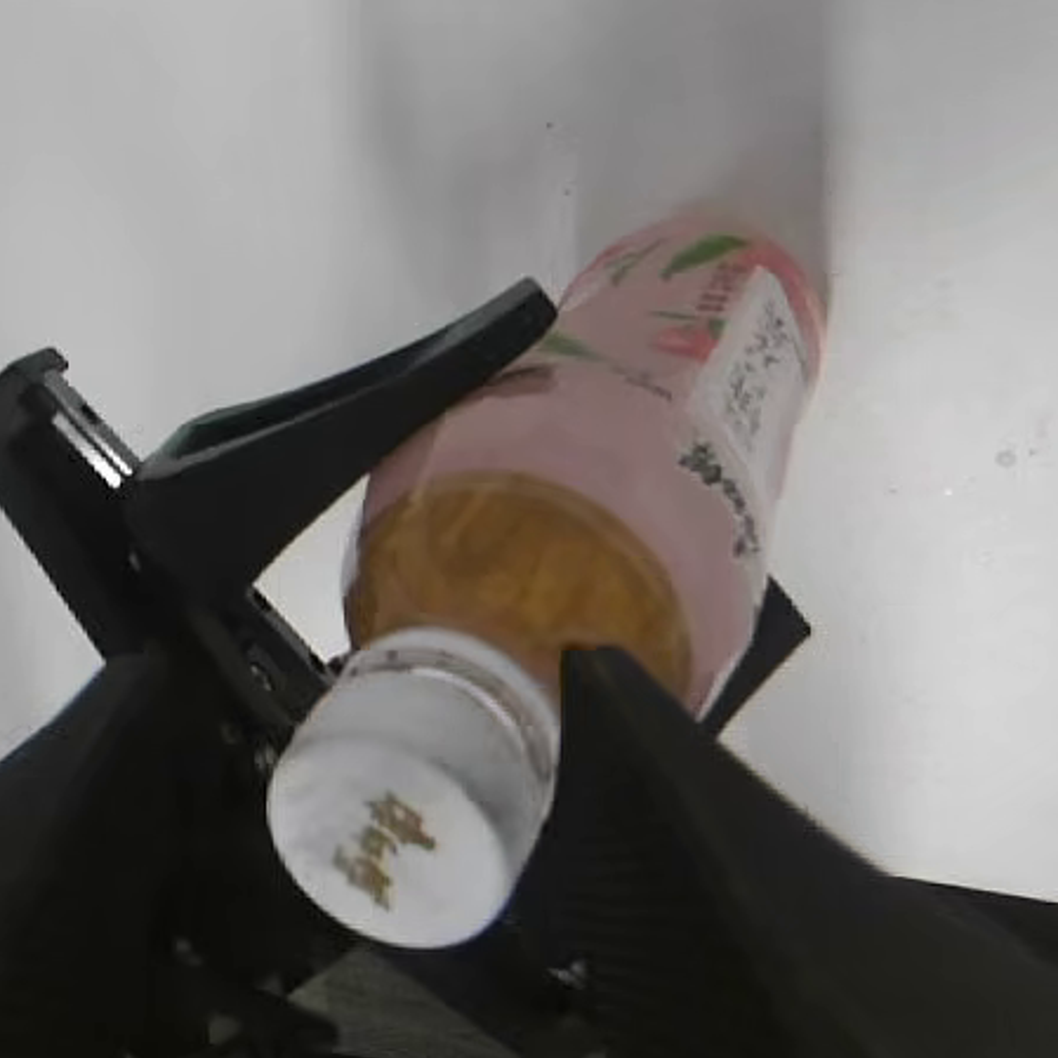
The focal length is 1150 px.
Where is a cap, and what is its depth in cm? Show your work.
Pixel: (408, 802)
Edges: (347, 923), (486, 645)
Apparent span = sqrt((486 - 347)^2 + (923 - 645)^2) = 311 px
Real span: about 3.8 cm
Depth = focal length * real span / apparent span = 1150 * 3.8 / 311 = 14.1 cm
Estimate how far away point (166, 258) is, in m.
0.387
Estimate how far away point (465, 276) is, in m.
0.341
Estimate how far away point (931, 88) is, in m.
0.272
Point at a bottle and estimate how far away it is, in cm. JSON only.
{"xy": [583, 507], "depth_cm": 16.2}
